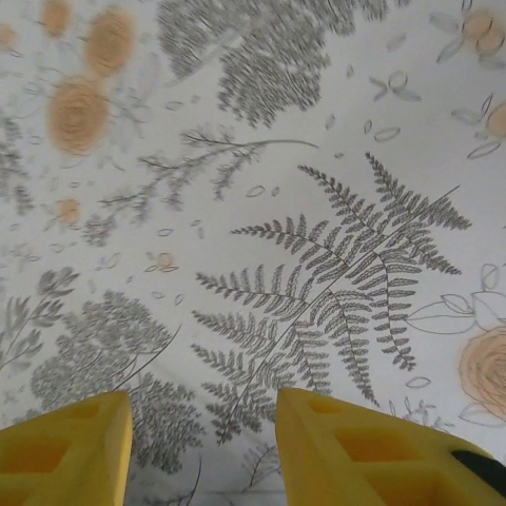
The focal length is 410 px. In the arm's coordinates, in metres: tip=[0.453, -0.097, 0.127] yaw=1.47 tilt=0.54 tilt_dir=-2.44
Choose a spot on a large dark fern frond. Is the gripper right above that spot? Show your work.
Large dark fern frond: at (332, 295)
Where the gripper would land: (292, 311)
Error right in the picture ~ 0.018 m
Error up in the picture ~ 0.009 m
Picture right, in the arm's axes = (cos(yaw), sin(yaw)) = (cos(1.47), sin(1.47)) = (0.101, 0.995)
Picture up, in the arm's axes = (-sin(yaw), cos(yaw)) = (-0.995, 0.101)
Move = error right * picture right + error up * picture up = 0.018 * (0.101, 0.995) + 0.009 * (-0.995, 0.101) = (-0.007, 0.019) m
New position = tip + move = (0.453, -0.097) + (-0.007, 0.019) = (0.446, -0.078) m
Length of the move = sqrt((-0.007)**2 + 0.019**2) = 0.02025 m
Lined up (within 0.02 m)? 0.02025 >= 0.02, so no
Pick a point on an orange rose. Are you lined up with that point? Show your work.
Orange rose: at (499, 371)
Where the gripper would land: (292, 311)
Error right in the picture ~ 0.082 m
Error up in the picture ~ -0.020 m
Picture right, in the arm's axes = (cos(yaw), sin(yaw)) = (cos(1.47), sin(1.47)) = (0.101, 0.995)
Picture up, in the arm's axes = (-sin(yaw), cos(yaw)) = (-0.995, 0.101)
Move = error right * picture right + error up * picture up = 0.082 * (0.101, 0.995) + (-0.020) * (-0.995, 0.101) = (0.028, 0.080) m
New position = tip + move = (0.453, -0.097) + (0.028, 0.080) = (0.481, -0.017) m
Length of the move = sqrt(0.028**2 + 0.080**2) = 0.085 m
Lined up (within 0.02 m)? 0.085 >= 0.02, so no
